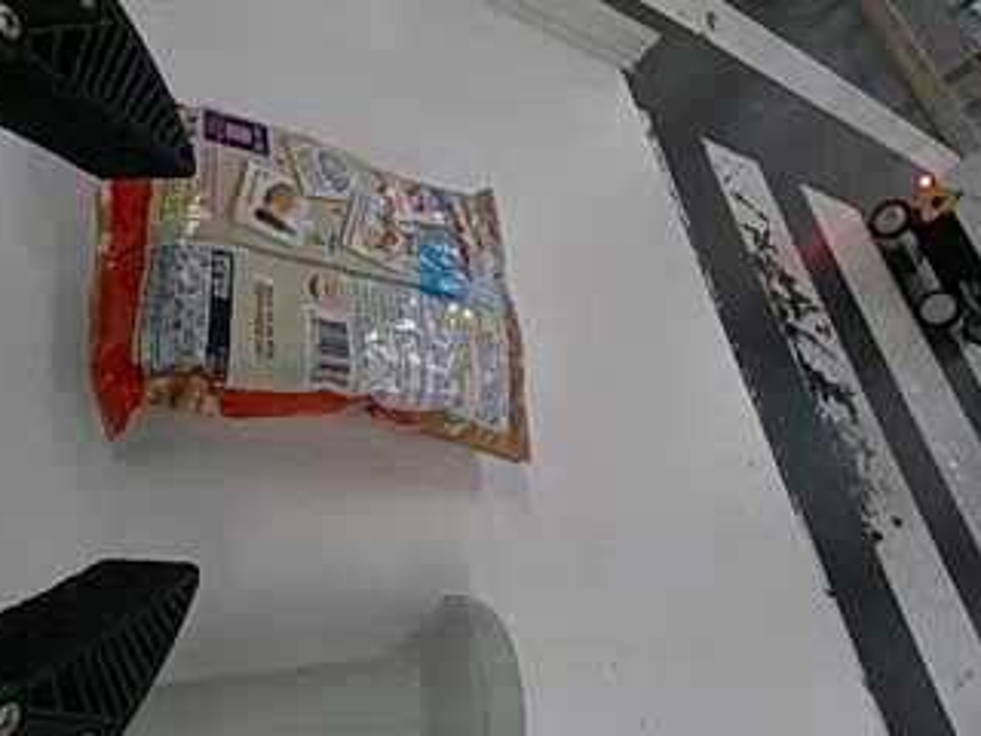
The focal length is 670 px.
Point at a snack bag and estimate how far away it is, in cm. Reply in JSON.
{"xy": [305, 295], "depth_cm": 28.3}
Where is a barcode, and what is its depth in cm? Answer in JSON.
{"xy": [329, 329], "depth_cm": 28.1}
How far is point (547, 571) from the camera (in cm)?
35.0
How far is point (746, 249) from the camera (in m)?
2.438
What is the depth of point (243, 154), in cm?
30.3
